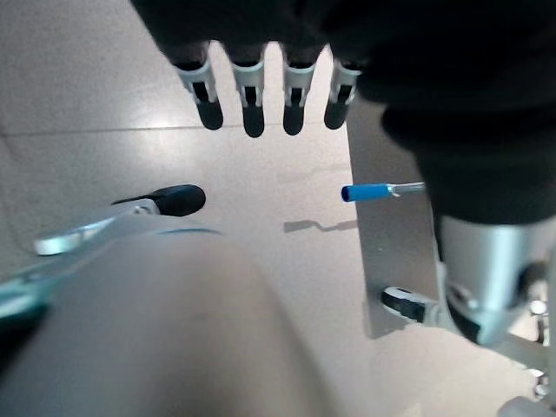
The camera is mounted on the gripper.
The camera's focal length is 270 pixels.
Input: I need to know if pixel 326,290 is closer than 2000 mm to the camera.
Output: yes
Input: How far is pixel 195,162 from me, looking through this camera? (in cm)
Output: The depth is 61.8 cm.
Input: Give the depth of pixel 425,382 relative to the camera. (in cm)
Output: That's 87.4 cm.
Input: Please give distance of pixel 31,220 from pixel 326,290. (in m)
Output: It's about 0.659 m.
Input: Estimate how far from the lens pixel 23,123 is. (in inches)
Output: Roughly 19.9 in from the viewpoint.
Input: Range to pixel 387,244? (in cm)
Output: It's about 80.4 cm away.
